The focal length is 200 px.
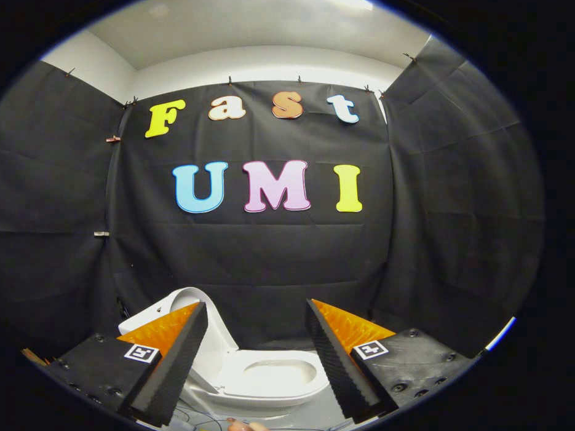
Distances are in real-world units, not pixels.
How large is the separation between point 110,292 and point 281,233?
1.21m

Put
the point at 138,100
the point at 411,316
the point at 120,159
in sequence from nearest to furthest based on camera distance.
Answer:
1. the point at 411,316
2. the point at 120,159
3. the point at 138,100

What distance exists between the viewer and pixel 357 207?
1162 mm

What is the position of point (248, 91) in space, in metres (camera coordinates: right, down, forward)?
(-0.255, -1.096, 1.247)

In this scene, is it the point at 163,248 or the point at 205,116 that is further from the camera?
the point at 205,116

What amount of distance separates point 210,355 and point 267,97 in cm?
174.5

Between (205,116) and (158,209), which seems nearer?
(158,209)

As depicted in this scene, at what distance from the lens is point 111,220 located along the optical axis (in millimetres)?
925

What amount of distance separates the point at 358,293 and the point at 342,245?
14.96 inches

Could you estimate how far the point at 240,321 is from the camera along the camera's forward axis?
1019 mm

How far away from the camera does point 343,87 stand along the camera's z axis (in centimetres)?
134.2

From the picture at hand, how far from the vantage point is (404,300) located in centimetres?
95.5

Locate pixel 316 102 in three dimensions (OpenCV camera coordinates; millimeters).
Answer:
(249, -959, 1281)

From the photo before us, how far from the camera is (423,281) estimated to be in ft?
2.87

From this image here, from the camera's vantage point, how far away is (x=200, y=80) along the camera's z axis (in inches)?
49.79

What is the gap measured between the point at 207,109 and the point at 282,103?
0.55m

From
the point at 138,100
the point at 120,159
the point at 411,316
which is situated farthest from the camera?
the point at 138,100

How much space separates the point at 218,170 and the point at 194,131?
0.41 metres

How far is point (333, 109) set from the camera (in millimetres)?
1278

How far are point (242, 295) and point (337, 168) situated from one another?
1.02m

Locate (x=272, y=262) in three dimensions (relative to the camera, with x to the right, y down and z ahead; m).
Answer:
(-0.075, 0.293, 1.061)

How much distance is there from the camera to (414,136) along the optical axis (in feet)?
3.38
